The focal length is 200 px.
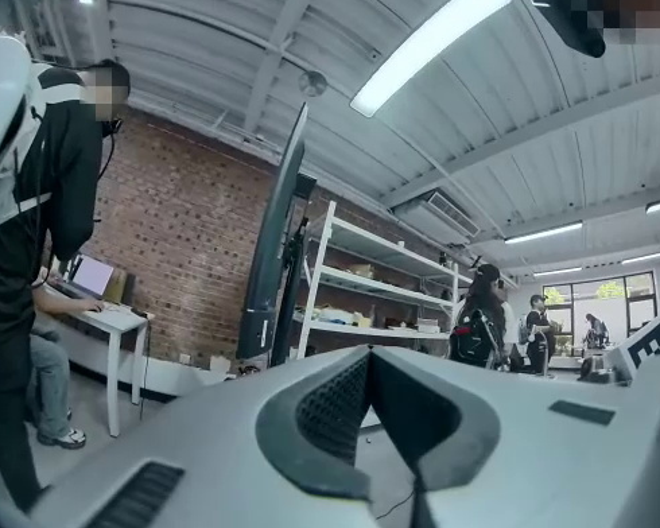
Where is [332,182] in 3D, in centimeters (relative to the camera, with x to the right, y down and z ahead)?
(0.6, -96.1, 229.5)

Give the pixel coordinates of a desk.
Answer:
(101, 319)

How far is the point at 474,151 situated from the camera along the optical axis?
5.083 ft

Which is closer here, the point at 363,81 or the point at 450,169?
the point at 363,81

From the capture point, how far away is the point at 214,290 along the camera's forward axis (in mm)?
1775

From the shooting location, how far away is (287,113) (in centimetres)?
180.7

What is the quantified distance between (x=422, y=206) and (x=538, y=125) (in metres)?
1.56

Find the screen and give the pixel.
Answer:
[274, 244]

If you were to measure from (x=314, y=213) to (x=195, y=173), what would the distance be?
1307 millimetres

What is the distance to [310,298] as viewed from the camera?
4.846 feet

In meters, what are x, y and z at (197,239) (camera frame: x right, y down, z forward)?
(-1.222, -0.209, 1.747)

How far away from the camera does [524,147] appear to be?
1.12 metres

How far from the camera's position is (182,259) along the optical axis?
5.485 ft

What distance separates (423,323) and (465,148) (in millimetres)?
1997

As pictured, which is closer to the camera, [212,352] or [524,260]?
[212,352]

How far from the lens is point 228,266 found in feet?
6.08

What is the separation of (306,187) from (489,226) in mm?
3314

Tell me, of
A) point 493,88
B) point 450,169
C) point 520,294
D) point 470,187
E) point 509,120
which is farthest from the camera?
point 520,294

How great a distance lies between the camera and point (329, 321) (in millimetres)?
1704
